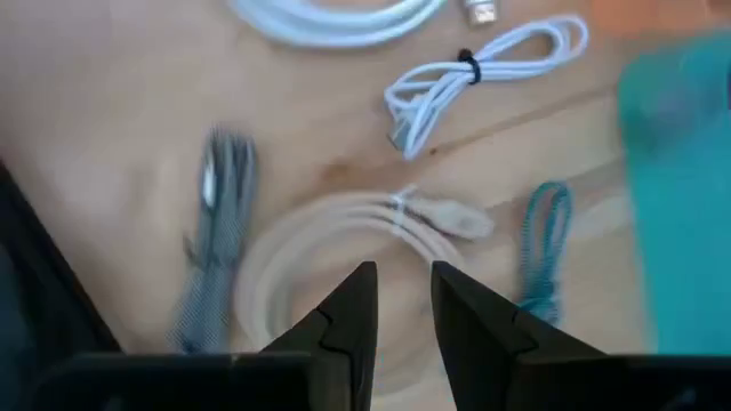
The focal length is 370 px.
Is the gripper lined up with the beige coil near (343,246) to within 3.2 cm? (Y/N)
N
What's the approach distance from the fingertips to the beige coil near (343,246)? (in cm)
9.9
